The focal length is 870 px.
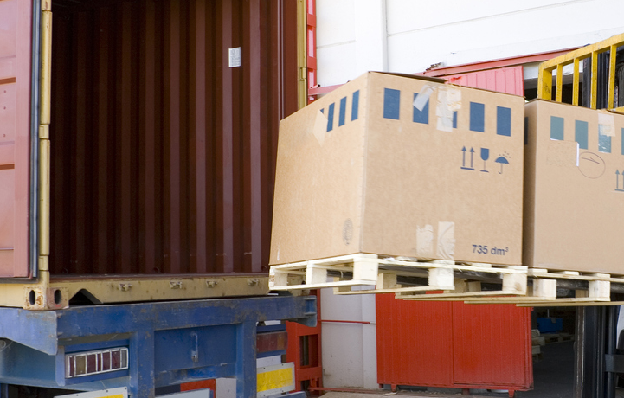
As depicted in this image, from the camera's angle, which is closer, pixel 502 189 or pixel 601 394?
pixel 502 189

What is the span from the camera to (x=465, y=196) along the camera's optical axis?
3.38m

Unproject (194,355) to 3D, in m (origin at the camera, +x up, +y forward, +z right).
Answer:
(-0.85, 4.76, -0.63)

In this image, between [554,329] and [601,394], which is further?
[554,329]

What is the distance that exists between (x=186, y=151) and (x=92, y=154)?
1.05 m

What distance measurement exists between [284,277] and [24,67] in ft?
5.05

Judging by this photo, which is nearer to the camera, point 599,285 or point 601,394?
point 599,285

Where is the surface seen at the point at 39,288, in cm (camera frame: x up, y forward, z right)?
(-41, 406, -123)

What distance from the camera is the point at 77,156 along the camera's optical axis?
6998 millimetres

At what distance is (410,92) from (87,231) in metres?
4.19

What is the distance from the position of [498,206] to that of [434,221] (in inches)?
11.4

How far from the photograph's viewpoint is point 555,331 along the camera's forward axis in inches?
575

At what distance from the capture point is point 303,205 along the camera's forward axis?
386 centimetres

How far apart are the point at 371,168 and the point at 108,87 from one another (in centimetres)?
408

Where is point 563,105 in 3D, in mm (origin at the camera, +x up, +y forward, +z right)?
(394, 3561, 1054)

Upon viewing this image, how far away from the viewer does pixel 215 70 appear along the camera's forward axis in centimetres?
611

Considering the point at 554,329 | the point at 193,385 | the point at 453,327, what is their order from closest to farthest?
the point at 193,385
the point at 453,327
the point at 554,329

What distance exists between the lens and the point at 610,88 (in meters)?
4.17

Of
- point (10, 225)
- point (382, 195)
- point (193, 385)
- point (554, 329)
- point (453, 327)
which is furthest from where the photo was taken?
point (554, 329)

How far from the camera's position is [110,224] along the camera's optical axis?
267 inches

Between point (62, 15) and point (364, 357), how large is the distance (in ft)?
15.7

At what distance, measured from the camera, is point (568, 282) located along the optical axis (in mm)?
3659

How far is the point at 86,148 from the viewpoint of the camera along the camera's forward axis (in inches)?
275
